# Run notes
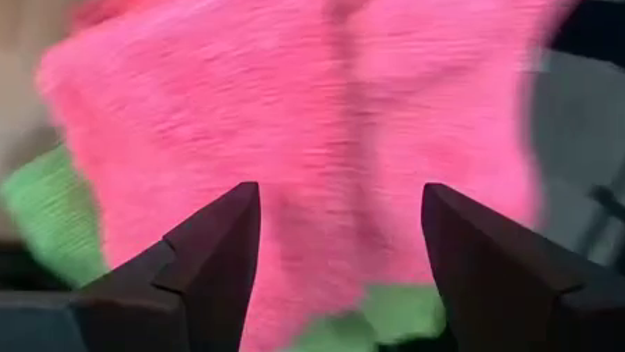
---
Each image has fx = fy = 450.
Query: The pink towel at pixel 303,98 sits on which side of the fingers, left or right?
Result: left
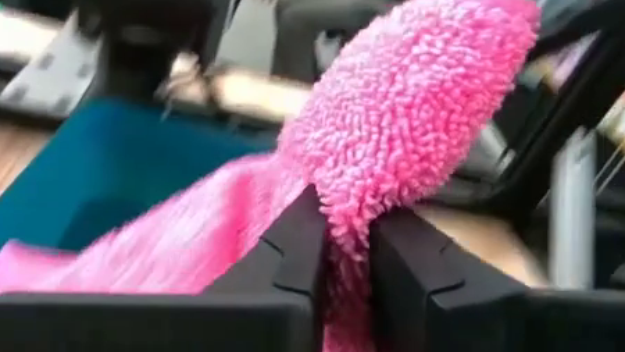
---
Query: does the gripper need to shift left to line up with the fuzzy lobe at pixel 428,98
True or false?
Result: false
